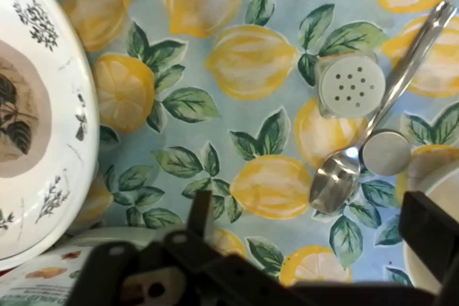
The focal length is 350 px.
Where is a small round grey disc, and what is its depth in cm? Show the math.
Location: (386, 153)
Opposite edges: (371, 172), (402, 134)
Apparent size = sqrt((402 - 371)^2 + (172 - 134)^2) = 49 px
True size: about 4.2 cm
Depth = focal length * true size / apparent size = 350 * 4.2 / 49 = 30.0 cm
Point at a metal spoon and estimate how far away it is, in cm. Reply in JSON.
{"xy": [407, 69], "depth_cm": 30.6}
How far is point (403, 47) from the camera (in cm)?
30.6
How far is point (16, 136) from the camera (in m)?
0.378
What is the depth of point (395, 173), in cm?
32.7
